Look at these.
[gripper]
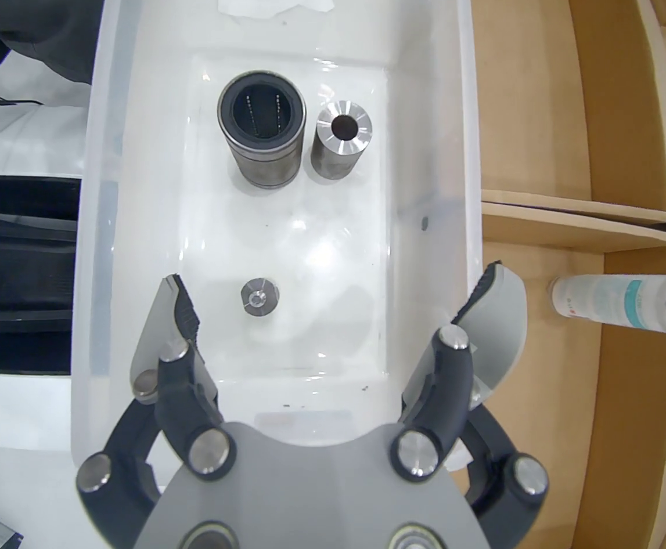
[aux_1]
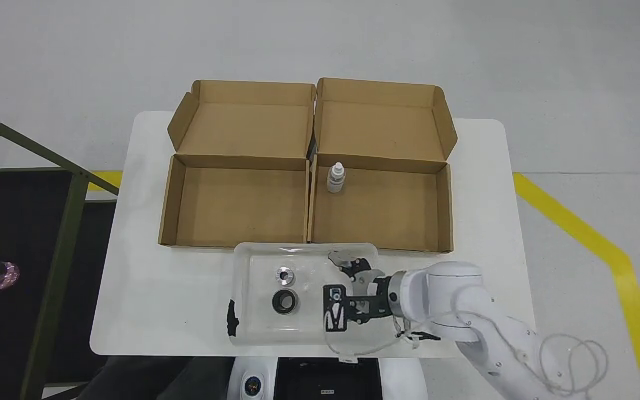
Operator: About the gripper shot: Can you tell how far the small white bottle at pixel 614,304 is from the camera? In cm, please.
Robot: 19.6cm
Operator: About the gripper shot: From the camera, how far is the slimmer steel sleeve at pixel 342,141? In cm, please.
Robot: 17.9cm
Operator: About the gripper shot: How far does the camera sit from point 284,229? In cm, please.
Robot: 22.5cm
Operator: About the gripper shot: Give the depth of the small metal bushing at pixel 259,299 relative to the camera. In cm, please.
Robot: 17.3cm
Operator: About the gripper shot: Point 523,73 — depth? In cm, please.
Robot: 25.0cm
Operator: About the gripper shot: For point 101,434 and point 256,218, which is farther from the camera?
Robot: point 256,218
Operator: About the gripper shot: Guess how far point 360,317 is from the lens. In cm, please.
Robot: 23.5cm
